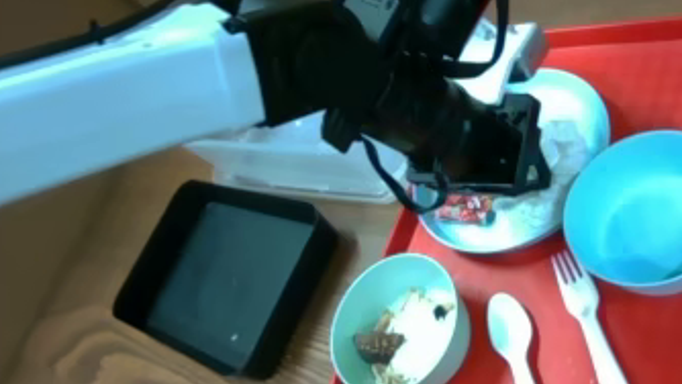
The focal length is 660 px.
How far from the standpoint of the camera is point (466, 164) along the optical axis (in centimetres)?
44.1

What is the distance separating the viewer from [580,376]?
44.2 cm

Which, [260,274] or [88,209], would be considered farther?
[88,209]

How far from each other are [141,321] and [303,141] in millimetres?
335

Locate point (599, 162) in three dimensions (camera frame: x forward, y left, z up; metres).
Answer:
(0.469, -0.190, 0.022)

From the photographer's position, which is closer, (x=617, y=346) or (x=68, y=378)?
(x=617, y=346)

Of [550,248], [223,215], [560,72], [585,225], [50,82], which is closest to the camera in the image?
[50,82]

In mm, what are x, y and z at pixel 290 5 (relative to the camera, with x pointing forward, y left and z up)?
(340, 24, 93)

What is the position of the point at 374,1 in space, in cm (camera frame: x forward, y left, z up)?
(37.9, -2.0, 10.7)

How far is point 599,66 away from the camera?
1.880ft

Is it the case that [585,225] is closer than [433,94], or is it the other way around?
[433,94]

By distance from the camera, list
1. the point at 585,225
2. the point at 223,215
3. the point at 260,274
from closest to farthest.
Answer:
the point at 585,225 < the point at 260,274 < the point at 223,215

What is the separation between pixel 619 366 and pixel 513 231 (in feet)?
0.46

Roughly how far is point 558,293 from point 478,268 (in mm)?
78

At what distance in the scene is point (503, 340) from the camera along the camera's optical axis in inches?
19.11

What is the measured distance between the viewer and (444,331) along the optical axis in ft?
1.70

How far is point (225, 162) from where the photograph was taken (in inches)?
30.36

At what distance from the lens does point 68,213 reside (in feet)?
3.26

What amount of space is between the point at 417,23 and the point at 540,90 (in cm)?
24.9

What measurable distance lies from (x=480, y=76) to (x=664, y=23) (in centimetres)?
18.5

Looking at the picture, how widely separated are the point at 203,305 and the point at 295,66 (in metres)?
0.47

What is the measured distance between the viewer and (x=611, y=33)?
0.57m

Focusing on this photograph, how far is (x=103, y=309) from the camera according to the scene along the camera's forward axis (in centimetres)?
88.4
